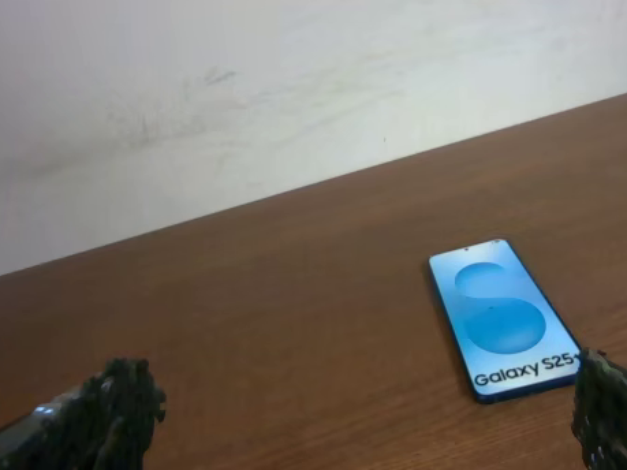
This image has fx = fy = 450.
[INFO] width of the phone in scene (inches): 3
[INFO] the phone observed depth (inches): 12
